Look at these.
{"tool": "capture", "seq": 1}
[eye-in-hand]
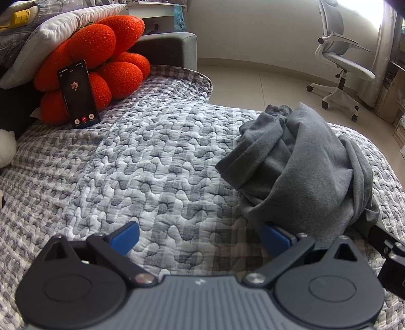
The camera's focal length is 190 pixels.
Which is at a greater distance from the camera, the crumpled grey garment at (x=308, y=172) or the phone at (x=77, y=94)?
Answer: phone
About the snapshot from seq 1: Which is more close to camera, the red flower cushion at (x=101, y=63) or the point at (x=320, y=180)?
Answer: point at (x=320, y=180)
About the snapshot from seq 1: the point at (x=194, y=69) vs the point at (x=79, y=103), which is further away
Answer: point at (x=194, y=69)
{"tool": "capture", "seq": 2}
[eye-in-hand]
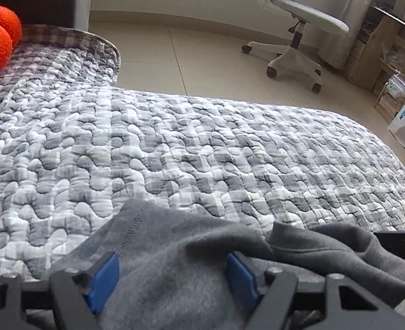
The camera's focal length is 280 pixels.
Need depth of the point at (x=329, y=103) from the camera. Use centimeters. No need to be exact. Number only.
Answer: 153
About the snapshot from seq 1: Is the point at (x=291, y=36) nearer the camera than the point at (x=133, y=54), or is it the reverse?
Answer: point at (x=133, y=54)
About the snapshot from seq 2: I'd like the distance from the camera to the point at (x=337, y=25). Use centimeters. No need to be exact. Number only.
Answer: 131
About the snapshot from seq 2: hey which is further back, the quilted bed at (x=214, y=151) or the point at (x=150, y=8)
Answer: point at (x=150, y=8)
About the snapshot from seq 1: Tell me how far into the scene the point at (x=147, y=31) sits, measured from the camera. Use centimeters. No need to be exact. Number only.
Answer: 130
